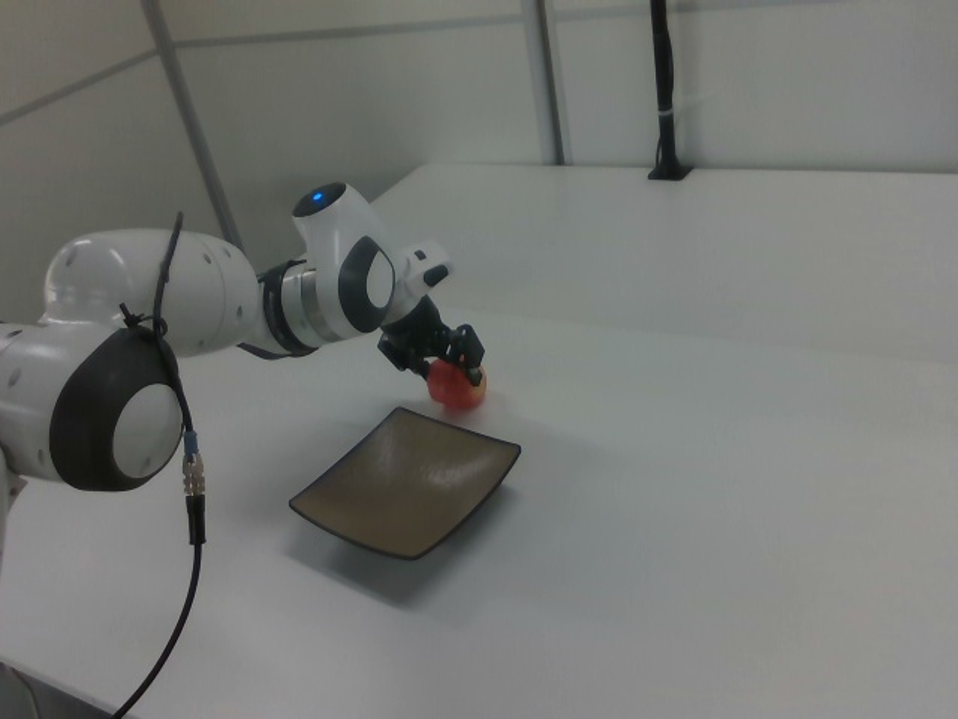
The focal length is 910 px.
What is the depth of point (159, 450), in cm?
64.2
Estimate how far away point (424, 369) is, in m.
1.26
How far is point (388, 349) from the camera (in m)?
1.22
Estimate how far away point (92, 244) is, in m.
0.69
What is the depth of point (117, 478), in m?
0.63
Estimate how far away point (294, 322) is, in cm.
99.3
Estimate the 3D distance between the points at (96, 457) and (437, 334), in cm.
59.8
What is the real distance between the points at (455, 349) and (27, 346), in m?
0.63
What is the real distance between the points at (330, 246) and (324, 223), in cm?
2.8
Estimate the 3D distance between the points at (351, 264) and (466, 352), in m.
0.24
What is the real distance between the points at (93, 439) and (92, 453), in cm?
1.0
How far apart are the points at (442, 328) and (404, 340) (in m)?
0.05
